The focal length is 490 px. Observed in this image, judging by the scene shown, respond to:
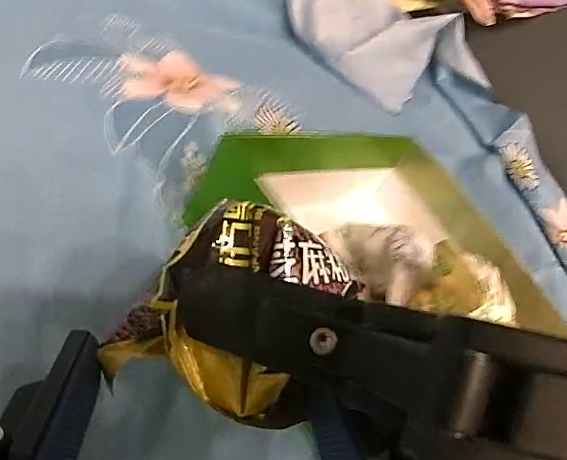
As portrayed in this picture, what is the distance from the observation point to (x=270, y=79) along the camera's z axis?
19.27 inches

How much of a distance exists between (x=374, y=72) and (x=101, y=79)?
37.4 cm

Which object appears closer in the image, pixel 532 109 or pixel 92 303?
pixel 92 303

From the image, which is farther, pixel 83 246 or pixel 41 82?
pixel 41 82

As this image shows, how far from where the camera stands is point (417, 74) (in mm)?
632

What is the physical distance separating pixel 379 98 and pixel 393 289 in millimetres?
392

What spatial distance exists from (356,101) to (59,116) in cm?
38.7

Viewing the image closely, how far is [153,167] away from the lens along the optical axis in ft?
1.007

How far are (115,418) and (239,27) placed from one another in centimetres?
48.7

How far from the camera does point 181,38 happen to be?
45.3 cm

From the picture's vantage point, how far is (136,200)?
0.283 meters

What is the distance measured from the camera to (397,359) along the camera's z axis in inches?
2.78

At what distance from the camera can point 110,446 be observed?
0.596ft

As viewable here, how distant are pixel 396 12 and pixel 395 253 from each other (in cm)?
46.6

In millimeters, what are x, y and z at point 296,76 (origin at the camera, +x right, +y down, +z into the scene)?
(19, -176, 537)

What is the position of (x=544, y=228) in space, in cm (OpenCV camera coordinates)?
(37.8, 0.0, 62.3)

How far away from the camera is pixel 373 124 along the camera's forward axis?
57.0cm

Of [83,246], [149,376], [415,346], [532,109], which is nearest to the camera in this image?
[415,346]

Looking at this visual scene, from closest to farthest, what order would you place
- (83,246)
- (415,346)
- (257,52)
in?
(415,346) → (83,246) → (257,52)

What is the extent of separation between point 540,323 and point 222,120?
0.291m

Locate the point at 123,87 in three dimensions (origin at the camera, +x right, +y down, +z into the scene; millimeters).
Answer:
(-125, -114, 356)

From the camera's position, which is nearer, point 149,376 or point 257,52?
point 149,376

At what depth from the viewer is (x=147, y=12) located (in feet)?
1.514
